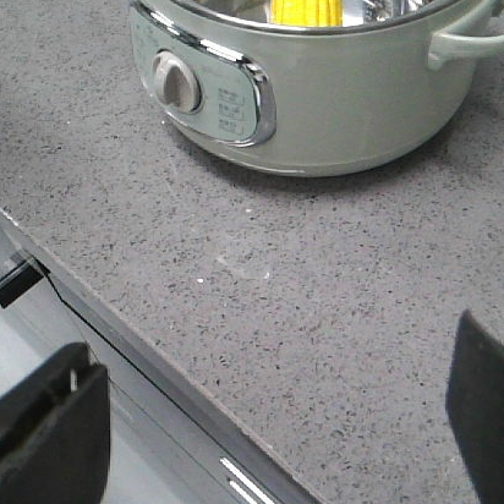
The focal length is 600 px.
Question: What's the approach distance from the fingertips to the pot @ (281,99)?
Answer: Around 0.253 metres

Question: In the image from the wrist camera, what shift lines the gripper up on the pot @ (281,99)?
Answer: Right by 0.006 metres, then up by 0.012 metres

